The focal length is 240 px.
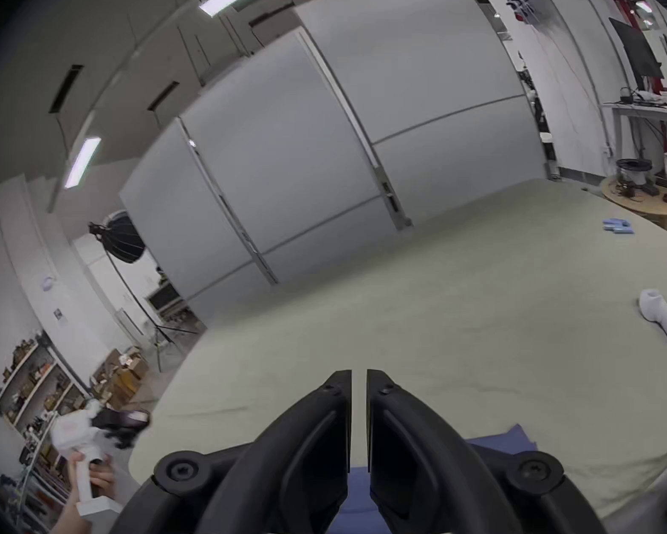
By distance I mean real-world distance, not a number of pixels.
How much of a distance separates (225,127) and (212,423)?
5.305ft

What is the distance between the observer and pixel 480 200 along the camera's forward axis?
0.979 m

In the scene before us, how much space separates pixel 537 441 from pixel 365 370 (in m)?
0.383

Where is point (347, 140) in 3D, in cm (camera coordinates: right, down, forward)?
(7.2, -75.7, 132.9)

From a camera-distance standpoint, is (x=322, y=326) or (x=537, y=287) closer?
(x=537, y=287)

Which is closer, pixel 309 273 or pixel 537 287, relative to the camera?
pixel 537 287

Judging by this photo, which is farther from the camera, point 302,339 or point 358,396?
point 302,339

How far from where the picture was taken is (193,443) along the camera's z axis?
534mm

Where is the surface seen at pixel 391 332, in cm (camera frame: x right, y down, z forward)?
(14.3, 16.4, 57.5)

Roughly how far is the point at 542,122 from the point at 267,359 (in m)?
3.887

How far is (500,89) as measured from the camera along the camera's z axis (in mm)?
1024

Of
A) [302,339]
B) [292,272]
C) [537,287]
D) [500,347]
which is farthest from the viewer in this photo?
[292,272]

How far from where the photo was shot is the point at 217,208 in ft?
5.201

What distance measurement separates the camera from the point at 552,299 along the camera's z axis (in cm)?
36.9

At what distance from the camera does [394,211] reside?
1.491 meters

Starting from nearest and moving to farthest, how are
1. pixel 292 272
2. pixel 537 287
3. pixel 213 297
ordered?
1. pixel 537 287
2. pixel 292 272
3. pixel 213 297

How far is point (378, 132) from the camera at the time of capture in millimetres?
1272

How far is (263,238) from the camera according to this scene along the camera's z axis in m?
1.655

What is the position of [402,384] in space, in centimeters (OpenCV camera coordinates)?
(13.5, 23.4, 43.1)

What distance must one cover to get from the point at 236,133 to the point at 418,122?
3.729ft

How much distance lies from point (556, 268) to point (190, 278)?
2299 mm

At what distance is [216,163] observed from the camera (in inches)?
57.01

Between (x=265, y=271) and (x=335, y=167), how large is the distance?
0.895 meters
